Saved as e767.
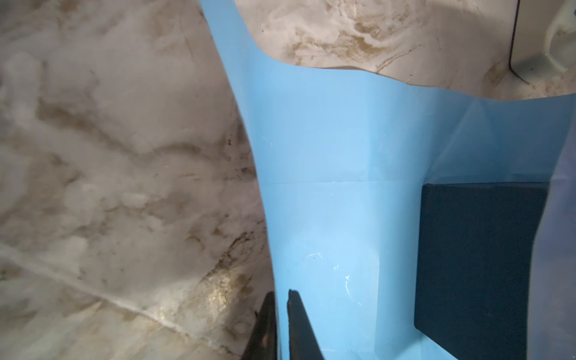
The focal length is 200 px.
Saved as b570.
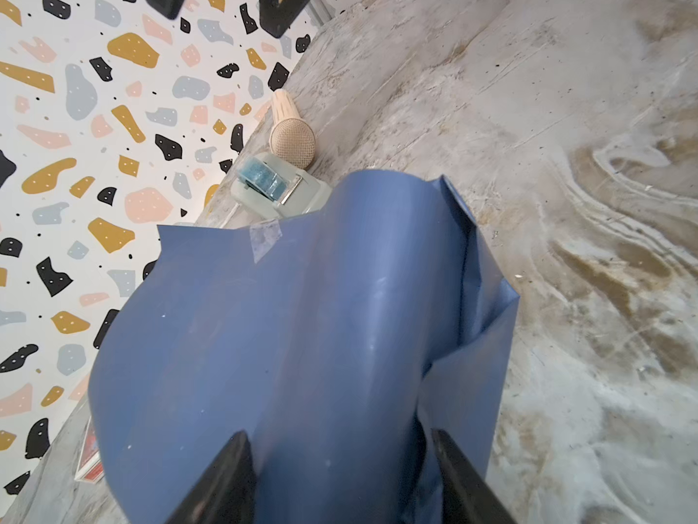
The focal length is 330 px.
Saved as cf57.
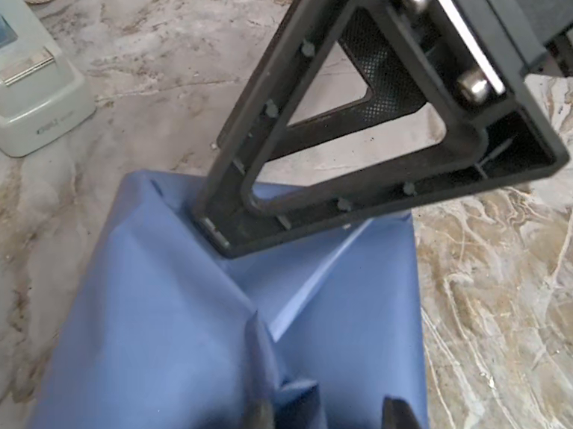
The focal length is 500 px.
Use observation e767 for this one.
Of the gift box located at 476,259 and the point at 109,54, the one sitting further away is the gift box located at 476,259.
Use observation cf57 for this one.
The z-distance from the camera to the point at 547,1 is 0.095m.
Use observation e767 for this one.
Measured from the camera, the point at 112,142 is 0.102m away.
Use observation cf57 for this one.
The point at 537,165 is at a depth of 0.101m.
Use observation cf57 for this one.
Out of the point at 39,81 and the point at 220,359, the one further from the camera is the point at 39,81.
